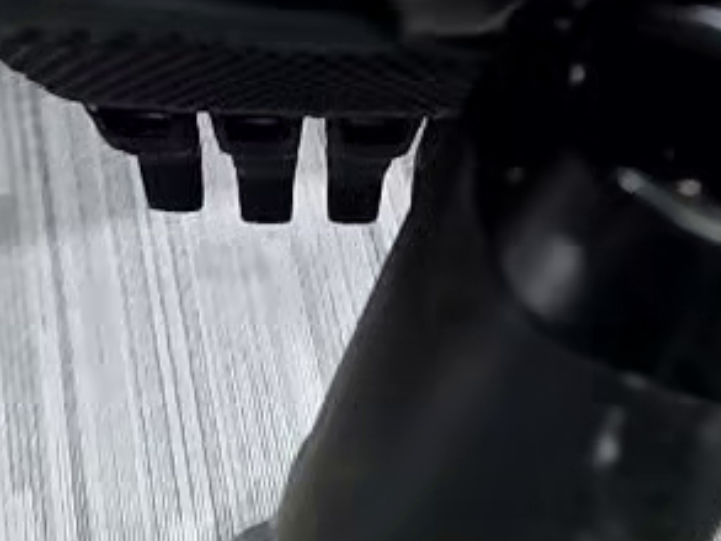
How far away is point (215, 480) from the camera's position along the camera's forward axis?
60.1 cm

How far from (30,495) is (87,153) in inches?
12.46

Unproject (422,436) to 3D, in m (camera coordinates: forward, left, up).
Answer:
(0.063, -0.005, -0.014)

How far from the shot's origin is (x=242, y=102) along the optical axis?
8.5 centimetres

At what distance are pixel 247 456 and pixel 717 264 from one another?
0.589m

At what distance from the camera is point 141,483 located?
0.601 meters

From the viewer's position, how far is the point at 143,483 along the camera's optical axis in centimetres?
60.1

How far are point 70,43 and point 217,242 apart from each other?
60.9cm

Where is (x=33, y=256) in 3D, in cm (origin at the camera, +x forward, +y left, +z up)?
(67.0, 29.9, 1.1)

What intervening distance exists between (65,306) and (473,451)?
654 mm

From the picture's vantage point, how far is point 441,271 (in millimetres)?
61

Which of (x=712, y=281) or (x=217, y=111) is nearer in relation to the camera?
(x=712, y=281)

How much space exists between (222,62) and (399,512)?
4.7cm

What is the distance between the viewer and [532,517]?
0.061m

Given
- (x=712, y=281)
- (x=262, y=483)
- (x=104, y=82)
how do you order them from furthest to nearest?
(x=262, y=483), (x=104, y=82), (x=712, y=281)

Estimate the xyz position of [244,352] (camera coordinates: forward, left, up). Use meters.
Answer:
(0.637, 0.099, -0.073)

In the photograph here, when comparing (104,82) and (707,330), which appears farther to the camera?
(104,82)

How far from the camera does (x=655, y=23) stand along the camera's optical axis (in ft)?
0.195

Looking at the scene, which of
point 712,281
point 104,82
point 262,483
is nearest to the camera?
point 712,281

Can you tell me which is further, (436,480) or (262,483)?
(262,483)

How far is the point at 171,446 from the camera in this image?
61.1 centimetres

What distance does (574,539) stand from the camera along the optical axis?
0.061m

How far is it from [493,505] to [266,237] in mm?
619
